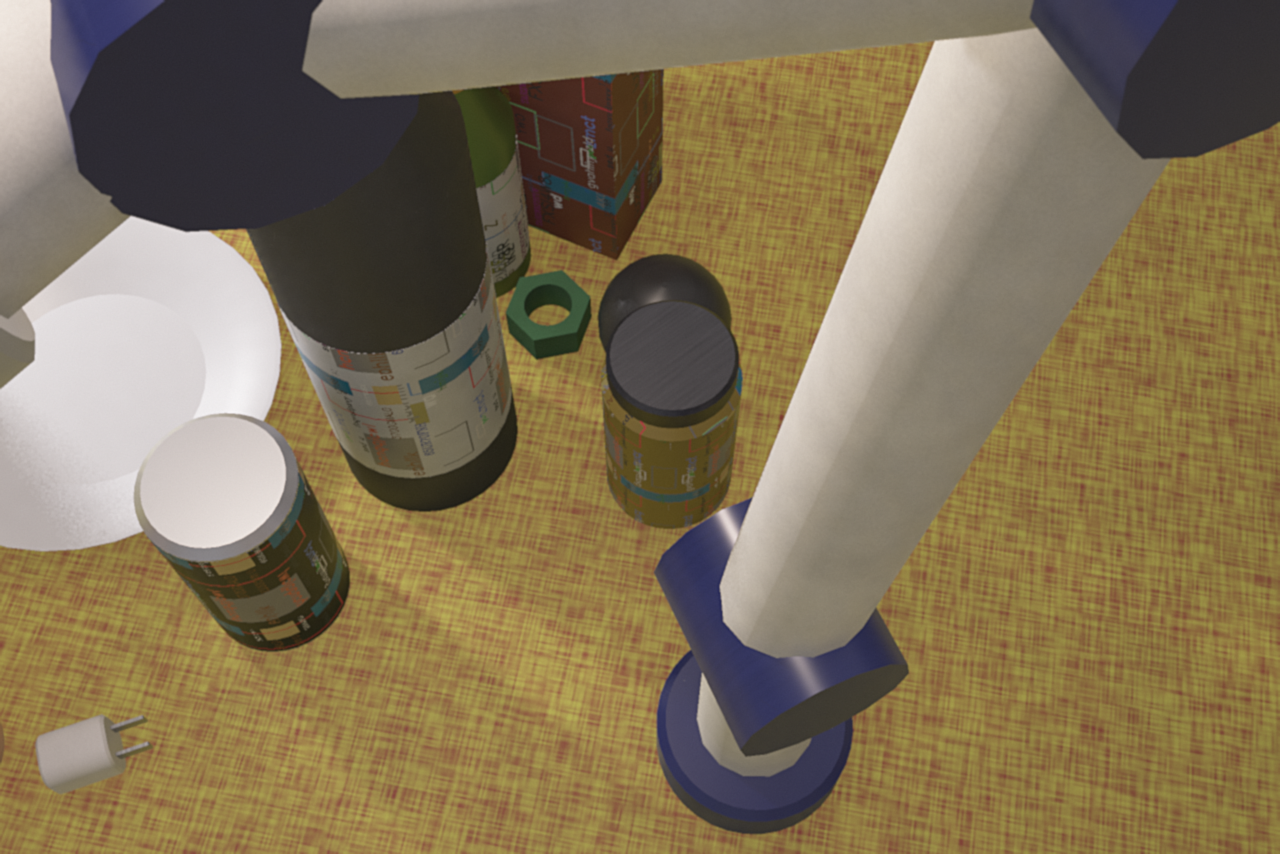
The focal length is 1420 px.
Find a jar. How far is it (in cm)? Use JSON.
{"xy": [670, 412], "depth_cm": 58.6}
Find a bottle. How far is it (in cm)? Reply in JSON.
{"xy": [403, 319], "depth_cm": 54.2}
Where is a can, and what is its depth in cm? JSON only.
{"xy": [243, 530], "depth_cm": 56.1}
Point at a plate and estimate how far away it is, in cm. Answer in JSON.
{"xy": [126, 377], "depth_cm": 72.8}
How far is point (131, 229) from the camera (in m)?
0.753
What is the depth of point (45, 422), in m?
0.716
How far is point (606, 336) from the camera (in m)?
0.692
